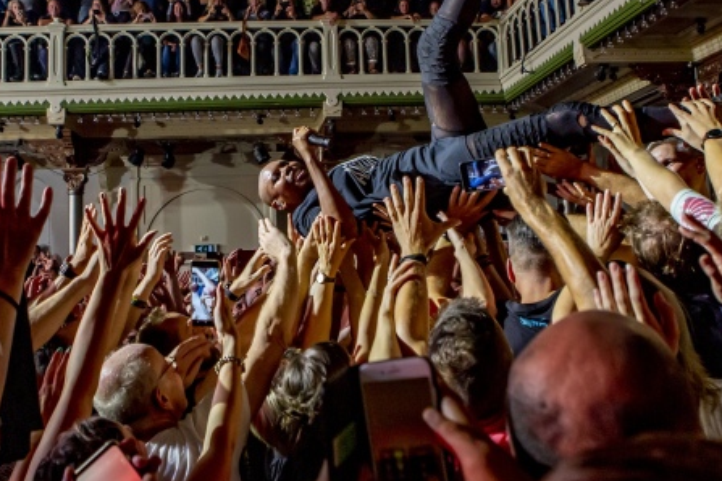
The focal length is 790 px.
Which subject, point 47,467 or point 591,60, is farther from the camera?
point 591,60

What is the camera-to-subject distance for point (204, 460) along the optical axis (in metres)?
1.47

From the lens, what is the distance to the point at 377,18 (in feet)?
36.0

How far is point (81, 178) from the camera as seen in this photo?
1145 centimetres

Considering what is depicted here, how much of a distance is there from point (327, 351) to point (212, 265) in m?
1.82

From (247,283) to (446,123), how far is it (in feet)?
3.83

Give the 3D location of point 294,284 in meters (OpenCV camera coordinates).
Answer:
(-0.18, 0.12, 2.19)

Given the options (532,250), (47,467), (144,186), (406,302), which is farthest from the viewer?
(144,186)

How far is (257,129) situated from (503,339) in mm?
10234

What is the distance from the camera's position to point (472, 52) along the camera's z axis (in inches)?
424

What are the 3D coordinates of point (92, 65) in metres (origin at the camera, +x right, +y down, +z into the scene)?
(-3.67, -2.39, 10.46)

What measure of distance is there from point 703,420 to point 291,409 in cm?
80

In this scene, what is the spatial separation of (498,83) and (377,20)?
1.83 metres

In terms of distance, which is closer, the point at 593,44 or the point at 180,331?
the point at 180,331

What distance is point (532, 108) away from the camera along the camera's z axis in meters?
10.7

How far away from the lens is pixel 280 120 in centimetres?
1141

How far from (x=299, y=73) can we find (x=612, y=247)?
884 cm

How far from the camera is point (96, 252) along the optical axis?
2.67 metres

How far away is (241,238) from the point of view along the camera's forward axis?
13.3 metres

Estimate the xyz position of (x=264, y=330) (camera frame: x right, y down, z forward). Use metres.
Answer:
(-0.25, 0.23, 2.03)

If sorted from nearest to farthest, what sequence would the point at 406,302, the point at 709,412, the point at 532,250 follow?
1. the point at 709,412
2. the point at 406,302
3. the point at 532,250

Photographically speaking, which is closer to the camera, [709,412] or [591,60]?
[709,412]

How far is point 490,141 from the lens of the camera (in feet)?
10.5
